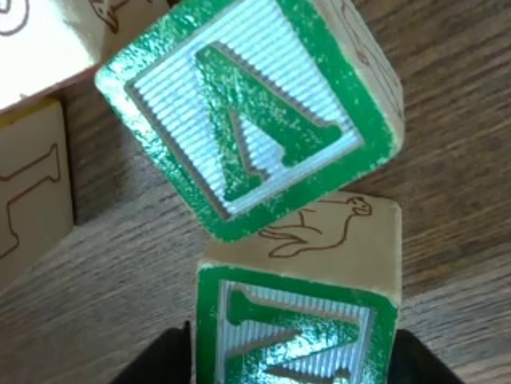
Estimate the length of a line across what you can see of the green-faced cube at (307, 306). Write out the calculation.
Physical size ≈ 2.9 cm
Opposite edges: (199, 285), (396, 324)
Size in pixels = √((396 - 199)² + (324 - 285)²) = 201 px
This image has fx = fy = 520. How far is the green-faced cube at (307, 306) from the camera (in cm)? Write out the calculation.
Distance = focal length · physical size / size in pixels = 520 · 2.9 / 201 = 7.5 cm
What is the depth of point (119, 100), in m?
0.067
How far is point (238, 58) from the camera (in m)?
0.063
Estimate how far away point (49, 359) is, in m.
0.133
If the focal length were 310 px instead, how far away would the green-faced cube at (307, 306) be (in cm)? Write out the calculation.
Distance = focal length · physical size / size in pixels = 310 · 2.9 / 201 = 4.5 cm
